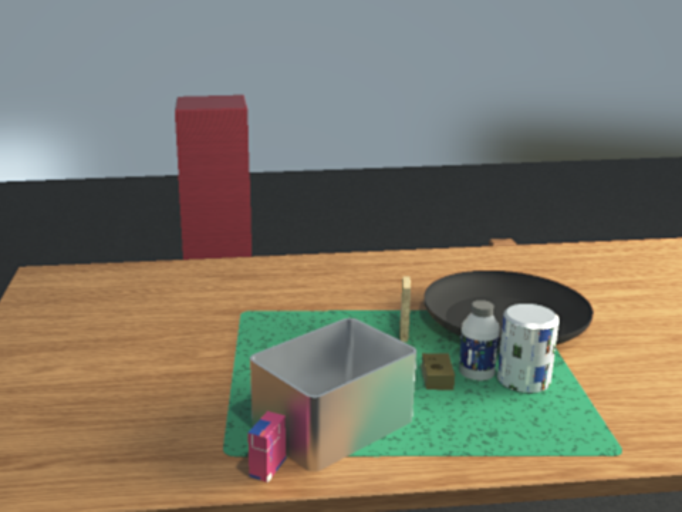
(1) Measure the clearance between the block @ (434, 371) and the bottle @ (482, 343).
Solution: 1.5 cm.
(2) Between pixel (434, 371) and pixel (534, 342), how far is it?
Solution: 14.6 cm.
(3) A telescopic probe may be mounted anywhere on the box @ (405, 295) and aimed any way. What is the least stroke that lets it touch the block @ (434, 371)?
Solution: 8.0 cm.
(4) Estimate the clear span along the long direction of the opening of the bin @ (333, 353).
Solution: 17.9 cm.
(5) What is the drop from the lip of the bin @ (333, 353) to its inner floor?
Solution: 10.2 cm.
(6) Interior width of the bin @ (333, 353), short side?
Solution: 12.6 cm.
